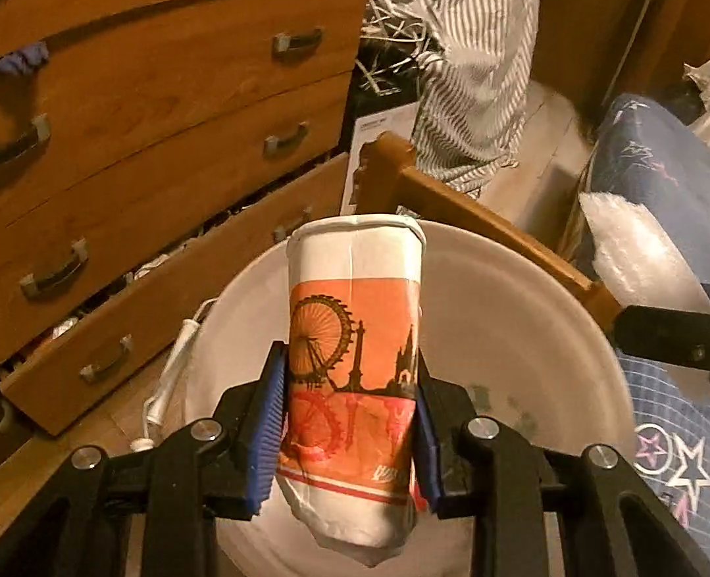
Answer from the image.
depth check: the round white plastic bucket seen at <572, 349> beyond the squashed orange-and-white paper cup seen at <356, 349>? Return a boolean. True
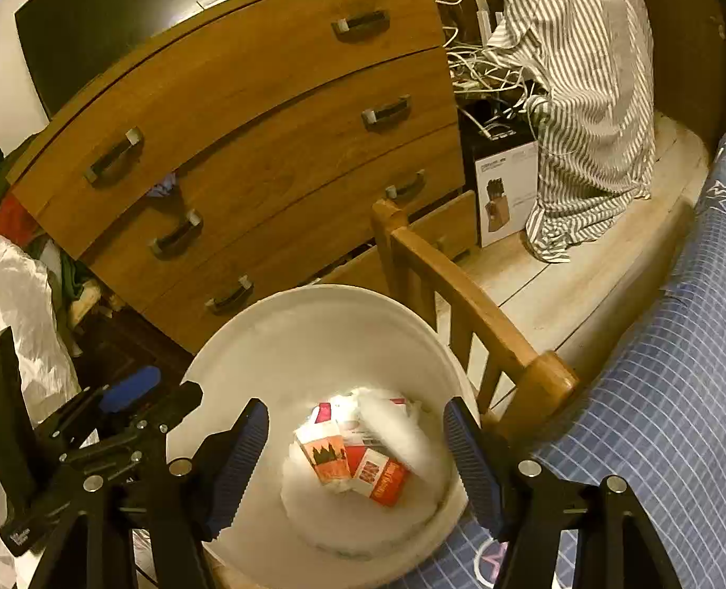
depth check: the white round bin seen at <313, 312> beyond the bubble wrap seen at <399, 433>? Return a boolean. False
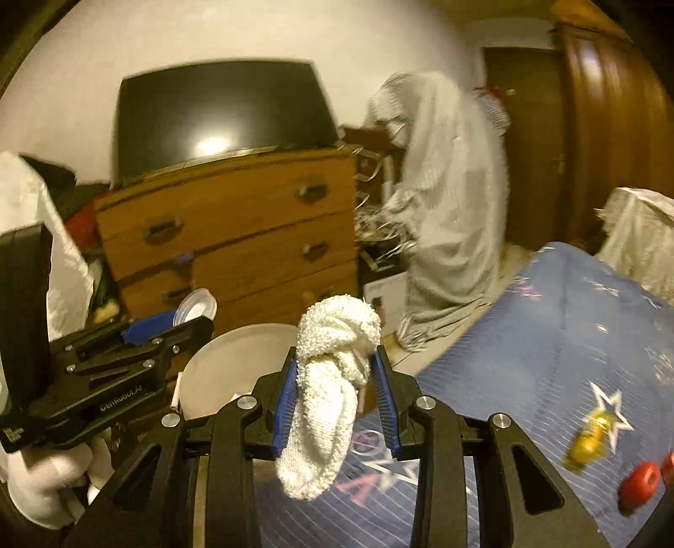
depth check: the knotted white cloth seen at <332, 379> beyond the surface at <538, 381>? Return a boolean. False
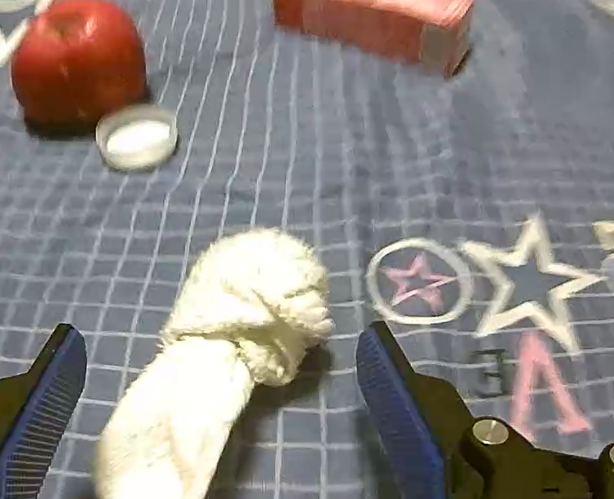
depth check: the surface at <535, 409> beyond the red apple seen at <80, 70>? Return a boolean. False
